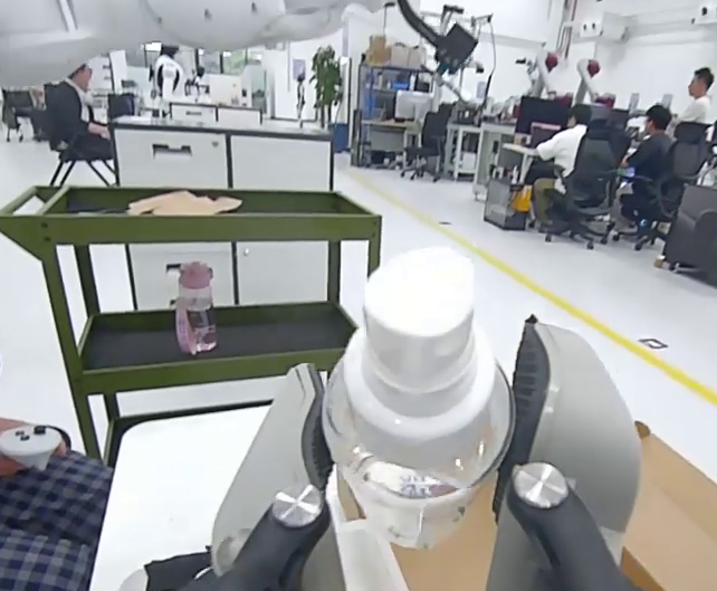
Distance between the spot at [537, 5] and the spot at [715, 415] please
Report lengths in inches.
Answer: roughly 226.1 inches
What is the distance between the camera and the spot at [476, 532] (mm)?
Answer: roughly 521 millimeters
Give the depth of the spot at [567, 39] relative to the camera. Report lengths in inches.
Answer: roughly 234.7 inches
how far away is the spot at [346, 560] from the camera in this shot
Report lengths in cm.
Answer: roughly 43.3 centimeters
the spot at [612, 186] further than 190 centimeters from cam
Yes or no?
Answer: yes
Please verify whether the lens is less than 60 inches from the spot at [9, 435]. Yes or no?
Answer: yes
